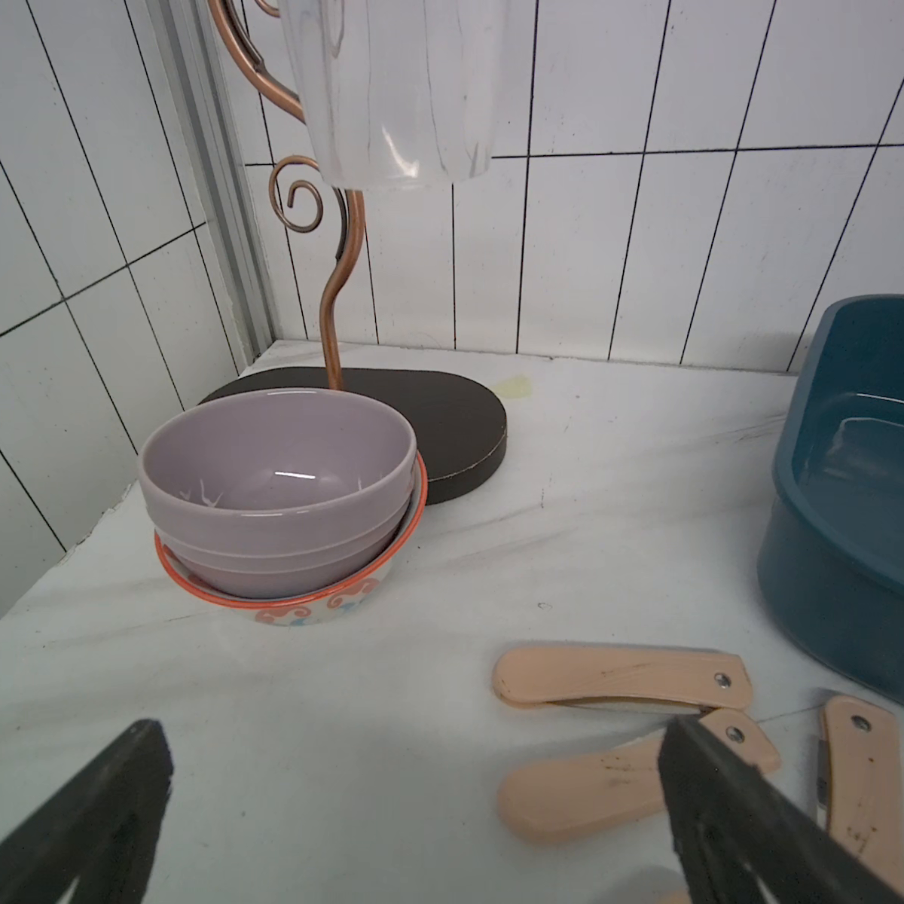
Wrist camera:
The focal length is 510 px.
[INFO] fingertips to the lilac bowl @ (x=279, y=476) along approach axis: 6.3 inches
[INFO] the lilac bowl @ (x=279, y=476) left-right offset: 2.4 inches to the left
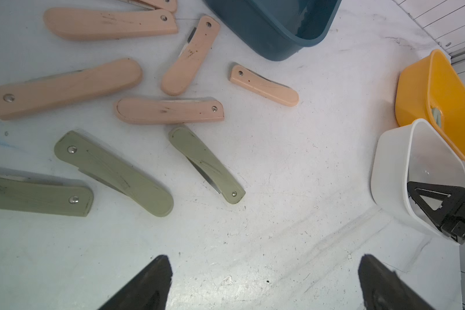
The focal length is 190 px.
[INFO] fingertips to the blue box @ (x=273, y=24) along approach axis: 6.4 inches
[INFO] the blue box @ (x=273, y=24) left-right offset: 0.5 inches to the right
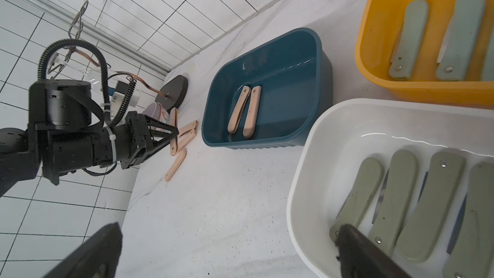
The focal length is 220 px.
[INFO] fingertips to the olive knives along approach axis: 3.2 inches
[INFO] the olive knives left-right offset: 7.2 inches to the right
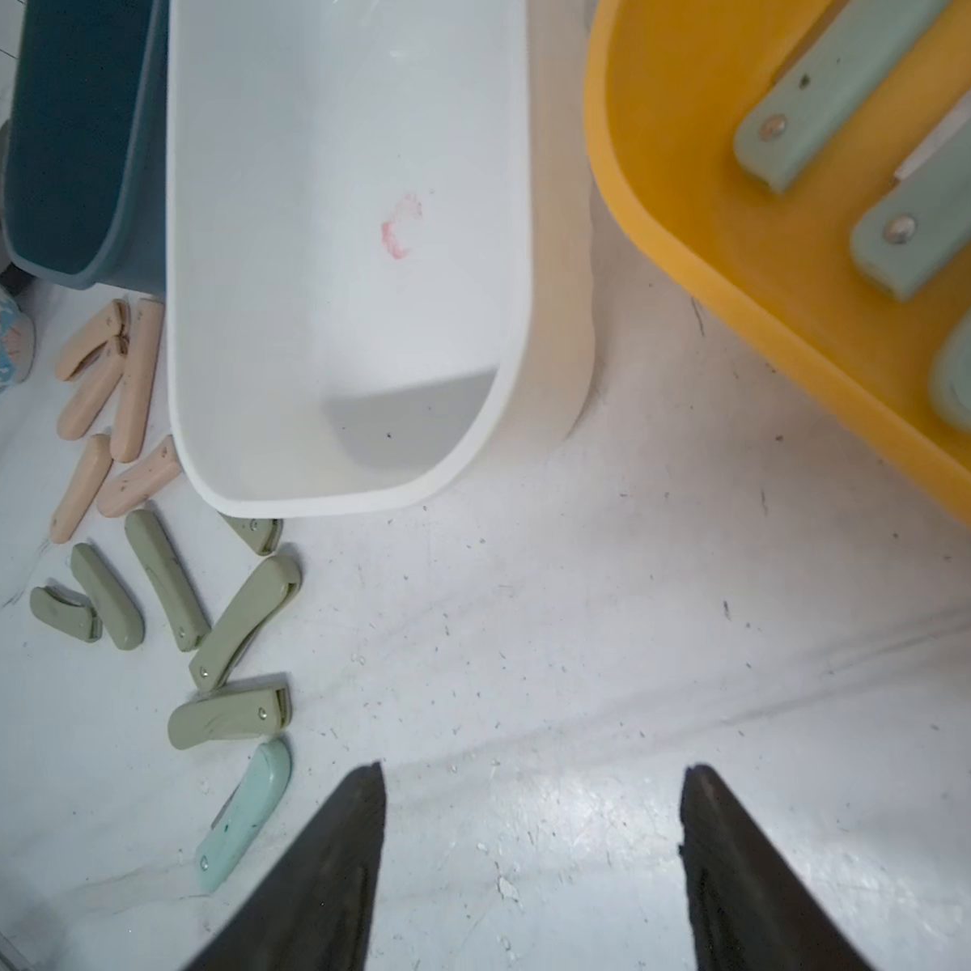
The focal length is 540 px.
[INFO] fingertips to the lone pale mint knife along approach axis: 4.2 inches
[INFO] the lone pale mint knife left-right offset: 5.6 inches to the left
